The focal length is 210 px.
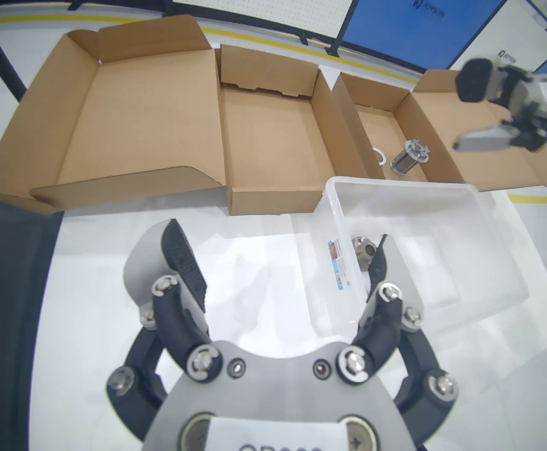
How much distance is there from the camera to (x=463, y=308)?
0.339m

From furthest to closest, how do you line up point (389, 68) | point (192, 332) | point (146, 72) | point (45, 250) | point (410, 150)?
point (389, 68)
point (410, 150)
point (146, 72)
point (45, 250)
point (192, 332)

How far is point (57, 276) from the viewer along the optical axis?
0.742 ft

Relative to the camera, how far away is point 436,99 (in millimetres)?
477

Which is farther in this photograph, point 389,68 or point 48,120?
point 389,68

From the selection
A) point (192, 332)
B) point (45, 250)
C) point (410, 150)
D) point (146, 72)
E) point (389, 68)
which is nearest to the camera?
point (192, 332)

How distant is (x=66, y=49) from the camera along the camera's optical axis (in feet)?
0.904

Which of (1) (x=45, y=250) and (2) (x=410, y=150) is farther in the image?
(2) (x=410, y=150)

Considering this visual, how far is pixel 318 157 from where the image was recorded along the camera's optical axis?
1.292ft

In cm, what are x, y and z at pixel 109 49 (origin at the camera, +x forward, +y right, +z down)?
(31.5, -27.0, -30.1)

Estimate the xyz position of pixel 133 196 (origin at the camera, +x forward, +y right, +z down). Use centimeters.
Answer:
(23.6, -15.8, -3.6)

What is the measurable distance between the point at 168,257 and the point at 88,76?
1.391 feet

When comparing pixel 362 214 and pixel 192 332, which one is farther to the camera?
pixel 362 214

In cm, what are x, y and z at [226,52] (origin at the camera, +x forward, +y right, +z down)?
(36.3, -7.8, -32.4)

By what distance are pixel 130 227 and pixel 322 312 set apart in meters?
0.285

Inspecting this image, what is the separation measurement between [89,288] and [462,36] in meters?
2.355

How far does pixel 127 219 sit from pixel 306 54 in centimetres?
177.5

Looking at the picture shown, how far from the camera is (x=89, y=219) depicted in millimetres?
260

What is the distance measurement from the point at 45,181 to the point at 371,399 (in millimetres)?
365

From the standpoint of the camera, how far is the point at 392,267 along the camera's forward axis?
95 mm

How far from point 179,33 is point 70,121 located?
224mm

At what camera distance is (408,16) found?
114.8 cm

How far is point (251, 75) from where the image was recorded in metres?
0.400
